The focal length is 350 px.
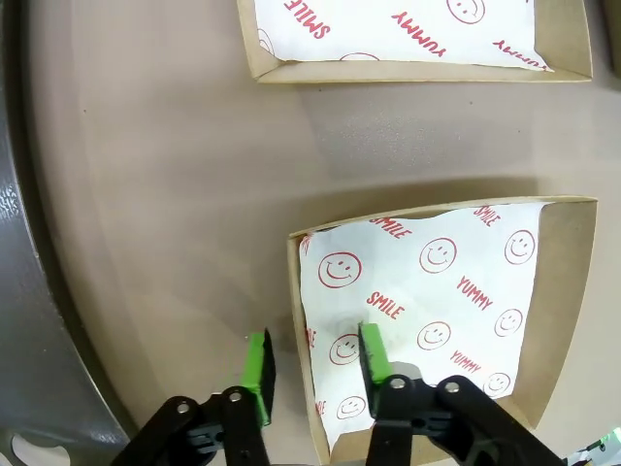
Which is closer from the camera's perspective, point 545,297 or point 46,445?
point 545,297

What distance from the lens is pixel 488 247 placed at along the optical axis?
5.86 inches

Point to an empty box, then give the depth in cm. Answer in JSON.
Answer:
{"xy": [427, 311], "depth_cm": 15.9}

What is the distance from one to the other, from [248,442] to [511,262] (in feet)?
0.465

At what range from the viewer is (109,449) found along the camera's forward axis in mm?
191

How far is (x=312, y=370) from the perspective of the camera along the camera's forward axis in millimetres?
163

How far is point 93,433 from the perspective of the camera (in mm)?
185

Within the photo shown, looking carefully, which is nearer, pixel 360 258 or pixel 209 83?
pixel 209 83

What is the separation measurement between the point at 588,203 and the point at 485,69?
0.235 ft

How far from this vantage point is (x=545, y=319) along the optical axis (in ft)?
0.501

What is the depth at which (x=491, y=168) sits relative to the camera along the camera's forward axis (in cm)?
13.7

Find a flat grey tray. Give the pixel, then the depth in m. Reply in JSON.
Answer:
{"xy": [19, 292], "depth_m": 0.149}

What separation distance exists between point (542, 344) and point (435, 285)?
7.8 centimetres

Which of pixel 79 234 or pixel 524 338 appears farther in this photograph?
pixel 524 338

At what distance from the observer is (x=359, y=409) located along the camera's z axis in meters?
0.181

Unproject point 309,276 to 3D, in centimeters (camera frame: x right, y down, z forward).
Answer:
(0.0, 1.6, 14.7)

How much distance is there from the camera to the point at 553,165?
0.137 metres

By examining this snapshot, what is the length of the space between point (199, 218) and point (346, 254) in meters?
0.064

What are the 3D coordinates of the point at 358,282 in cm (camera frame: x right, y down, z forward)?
(2.1, 2.0, 15.2)
